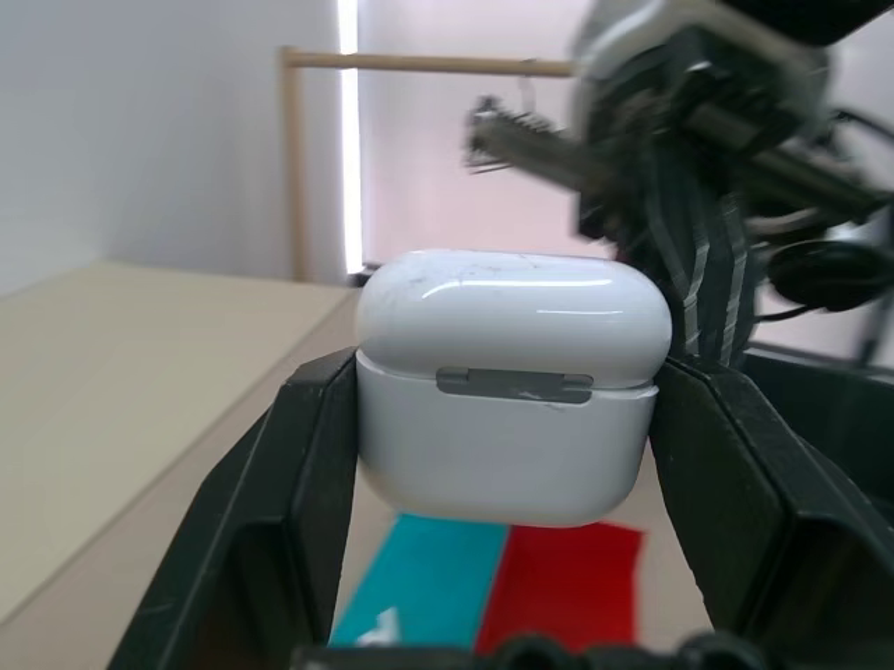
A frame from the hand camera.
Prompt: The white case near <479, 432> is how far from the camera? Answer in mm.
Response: Around 88 mm.

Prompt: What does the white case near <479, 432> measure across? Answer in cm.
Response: It measures about 4.8 cm.

